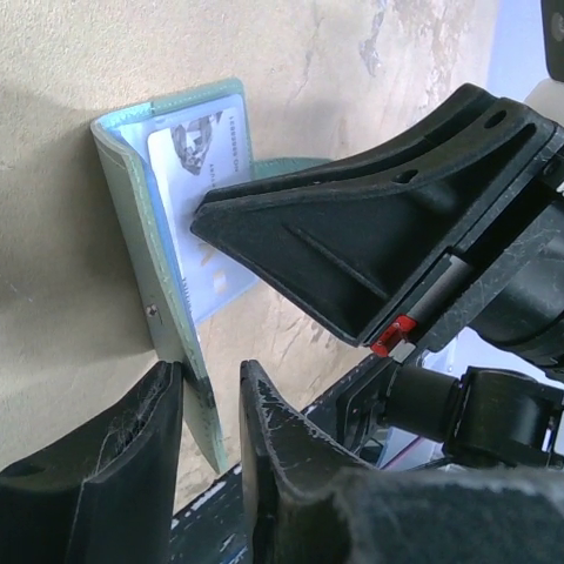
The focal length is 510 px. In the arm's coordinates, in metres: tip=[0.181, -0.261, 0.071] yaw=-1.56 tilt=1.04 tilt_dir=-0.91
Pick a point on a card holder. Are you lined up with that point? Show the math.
Card holder: at (147, 234)
Going straight down, the gripper lands at: (71, 324)
Error right in the image ≈ -0.001 m
Error up in the image ≈ 0.038 m
Image right, in the arm's axes = (cos(yaw), sin(yaw)) = (cos(-1.56), sin(-1.56)) = (0.011, -1.000)
Image up, in the arm's axes = (-sin(yaw), cos(yaw)) = (1.000, 0.011)
Move = error right × image right + error up × image up = -0.001 × (0.011, -1.000) + 0.038 × (1.000, 0.011) = (0.038, 0.001) m
Target = tip + move = (0.181, -0.261) + (0.038, 0.001) = (0.219, -0.260) m
Distance to move = √(0.038² + 0.001²) = 0.038 m
Lined up (within 0.02 m)? 0.038 ≥ 0.02, so no
